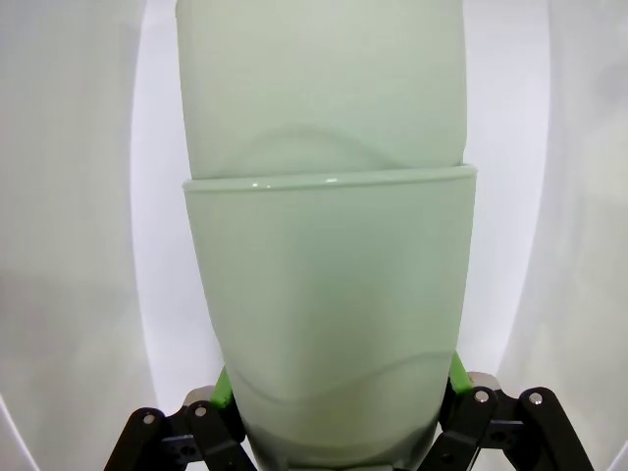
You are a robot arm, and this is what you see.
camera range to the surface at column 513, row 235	28.2 cm
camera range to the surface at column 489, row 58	29.3 cm
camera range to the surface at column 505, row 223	28.3 cm
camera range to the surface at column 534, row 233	28.1 cm
